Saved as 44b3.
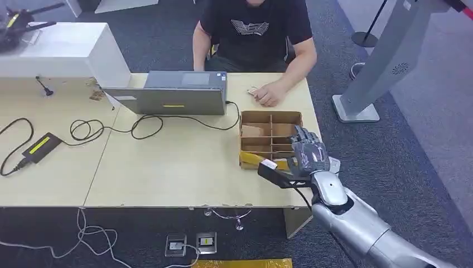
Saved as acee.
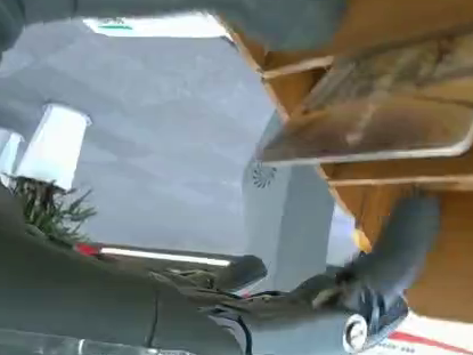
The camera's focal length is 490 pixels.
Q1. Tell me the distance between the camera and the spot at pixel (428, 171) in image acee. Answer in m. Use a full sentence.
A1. The spot at pixel (428, 171) in image acee appears at a camera distance of 0.161 m.

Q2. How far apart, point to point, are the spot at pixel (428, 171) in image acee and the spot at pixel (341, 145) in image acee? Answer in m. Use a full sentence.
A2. distance from the spot at pixel (428, 171) in image acee to the spot at pixel (341, 145) in image acee is roughly 0.069 m

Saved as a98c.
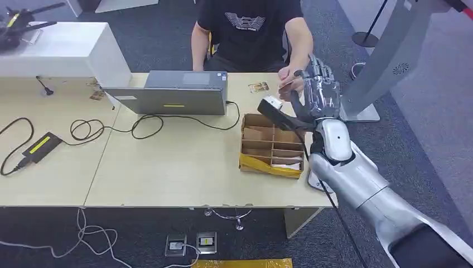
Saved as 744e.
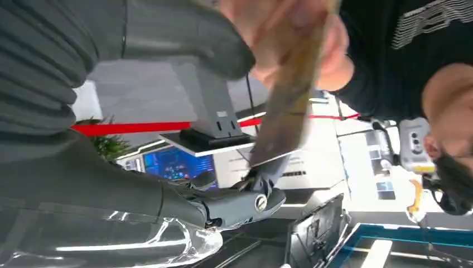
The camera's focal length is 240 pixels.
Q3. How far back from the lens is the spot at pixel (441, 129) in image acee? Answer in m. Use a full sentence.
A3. The camera sees the spot at pixel (441, 129) in image acee at a depth of 0.090 m.

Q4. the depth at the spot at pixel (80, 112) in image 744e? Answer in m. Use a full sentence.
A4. The z-distance from the camera to the spot at pixel (80, 112) in image 744e is 2.418 m.

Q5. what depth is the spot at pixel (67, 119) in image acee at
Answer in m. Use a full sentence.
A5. Measured from the camera, the spot at pixel (67, 119) in image acee is 2.831 m away.

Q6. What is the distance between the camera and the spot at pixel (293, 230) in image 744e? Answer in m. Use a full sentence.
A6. The distance between the camera and the spot at pixel (293, 230) in image 744e comes out to 2.462 m.

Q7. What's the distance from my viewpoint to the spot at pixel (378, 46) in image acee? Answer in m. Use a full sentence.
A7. Looking through the camera, the spot at pixel (378, 46) in image acee is about 0.133 m away.

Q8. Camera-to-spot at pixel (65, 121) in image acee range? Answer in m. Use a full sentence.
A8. The distance between the camera and the spot at pixel (65, 121) in image acee comes out to 2.820 m.

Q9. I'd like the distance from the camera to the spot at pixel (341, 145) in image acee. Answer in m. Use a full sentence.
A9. Looking through the camera, the spot at pixel (341, 145) in image acee is about 0.106 m away.

